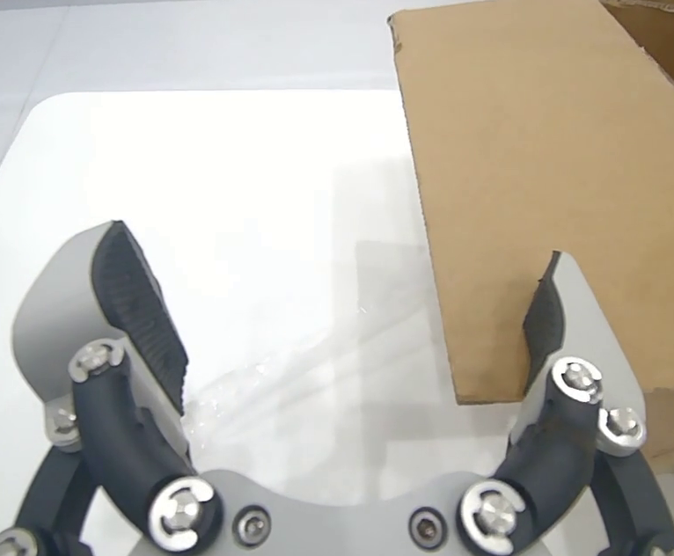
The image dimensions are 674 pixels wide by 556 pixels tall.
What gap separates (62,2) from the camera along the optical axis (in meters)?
1.615

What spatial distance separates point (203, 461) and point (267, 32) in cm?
173.5

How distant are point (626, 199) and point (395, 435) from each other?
0.562ft

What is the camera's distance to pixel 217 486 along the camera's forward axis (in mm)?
69

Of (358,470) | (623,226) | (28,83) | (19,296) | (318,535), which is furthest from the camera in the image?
(28,83)

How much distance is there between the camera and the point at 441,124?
168 mm

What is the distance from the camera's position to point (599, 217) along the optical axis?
0.136m

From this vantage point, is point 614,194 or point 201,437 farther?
point 201,437

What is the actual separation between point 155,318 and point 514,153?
5.33 inches

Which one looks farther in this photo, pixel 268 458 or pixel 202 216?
pixel 202 216

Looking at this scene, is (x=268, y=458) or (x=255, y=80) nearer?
(x=268, y=458)

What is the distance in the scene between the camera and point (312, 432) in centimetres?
24.5

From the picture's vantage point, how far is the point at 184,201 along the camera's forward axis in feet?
1.058

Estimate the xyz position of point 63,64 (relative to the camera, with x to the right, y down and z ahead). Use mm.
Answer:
(-974, -753, 1388)

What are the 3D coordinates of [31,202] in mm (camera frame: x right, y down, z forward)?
(-238, -57, 315)

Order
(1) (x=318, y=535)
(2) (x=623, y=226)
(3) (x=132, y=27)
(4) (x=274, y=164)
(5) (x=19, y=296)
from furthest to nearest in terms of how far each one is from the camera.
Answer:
(3) (x=132, y=27)
(4) (x=274, y=164)
(5) (x=19, y=296)
(2) (x=623, y=226)
(1) (x=318, y=535)

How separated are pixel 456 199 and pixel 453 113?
4.6 centimetres

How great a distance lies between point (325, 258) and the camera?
0.303m

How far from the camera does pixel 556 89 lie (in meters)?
0.168

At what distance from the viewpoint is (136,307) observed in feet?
0.327

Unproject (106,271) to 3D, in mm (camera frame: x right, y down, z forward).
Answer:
(-51, -1, 92)

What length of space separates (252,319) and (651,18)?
31.5 centimetres

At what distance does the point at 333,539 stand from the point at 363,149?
335 mm
